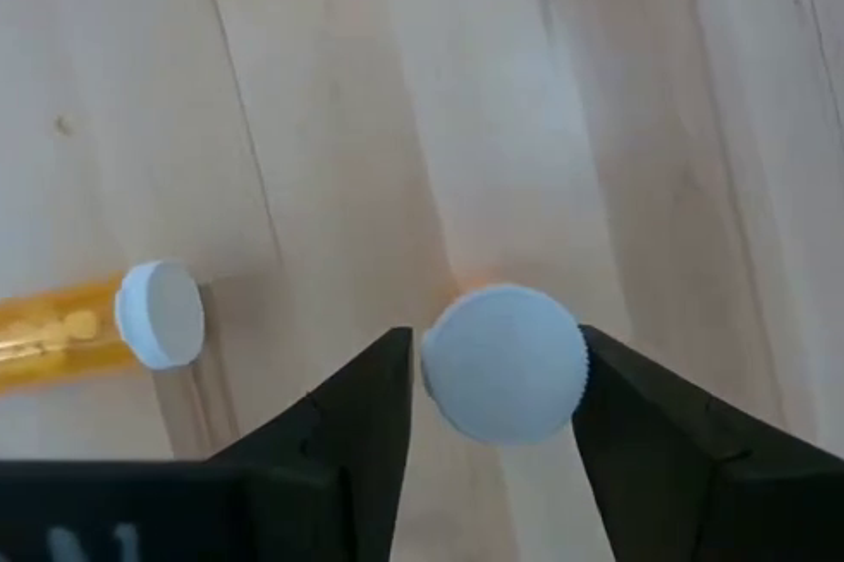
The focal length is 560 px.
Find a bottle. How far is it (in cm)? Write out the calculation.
Position in the image: (93, 329)
Endpoints: (49, 293), (66, 379)
Size in the image = sqrt((66 - 49)^2 + (379 - 293)^2) = 88 px
Physical size ≈ 2.3 cm
Depth = focal length * physical size / size in the image = 560 * 2.3 / 88 = 14.6 cm
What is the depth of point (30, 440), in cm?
15.4
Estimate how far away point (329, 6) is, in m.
0.146
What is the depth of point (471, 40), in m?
0.145
